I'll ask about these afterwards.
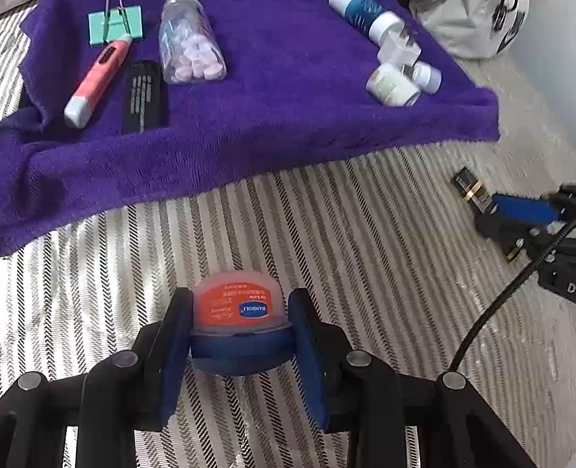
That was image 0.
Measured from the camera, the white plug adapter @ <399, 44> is 229 millimeters away.
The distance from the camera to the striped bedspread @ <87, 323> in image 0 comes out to 123 millimeters.
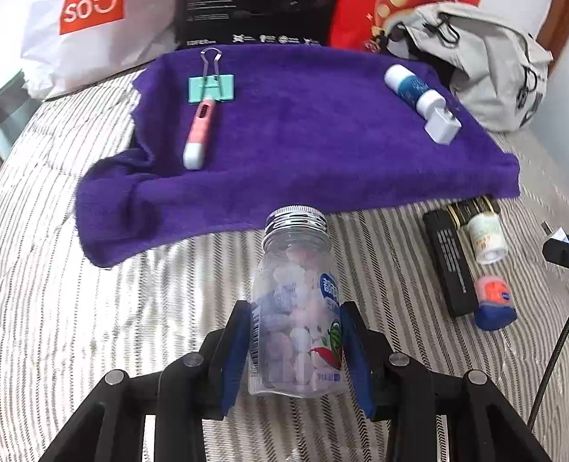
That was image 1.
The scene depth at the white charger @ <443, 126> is 227 millimeters.
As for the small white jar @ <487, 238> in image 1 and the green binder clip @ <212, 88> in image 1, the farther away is the green binder clip.
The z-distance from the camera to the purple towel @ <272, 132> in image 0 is 150 millimeters.
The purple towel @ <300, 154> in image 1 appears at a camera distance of 202 millimeters.
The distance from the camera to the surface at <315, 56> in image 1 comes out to 267 millimeters.
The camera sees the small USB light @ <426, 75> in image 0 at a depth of 235 millimeters.
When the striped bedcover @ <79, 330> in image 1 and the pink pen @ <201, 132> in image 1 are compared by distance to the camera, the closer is the striped bedcover.
